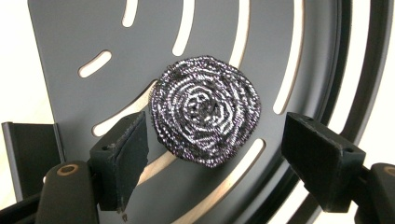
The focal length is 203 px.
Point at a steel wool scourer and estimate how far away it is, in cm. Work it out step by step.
Location: (205, 109)
Endpoints: (154, 86), (250, 134)
Size in the image = √((250 − 154)² + (134 − 86)²) = 107 px
Actual size ≈ 5.6 cm
Depth = focal length × actual size ÷ size in the image = 203 × 5.6 ÷ 107 = 10.6 cm
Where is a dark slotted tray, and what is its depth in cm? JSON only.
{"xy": [84, 37], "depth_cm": 14.1}
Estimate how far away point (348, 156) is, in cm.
6.4
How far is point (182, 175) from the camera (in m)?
0.136
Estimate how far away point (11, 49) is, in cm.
13.8
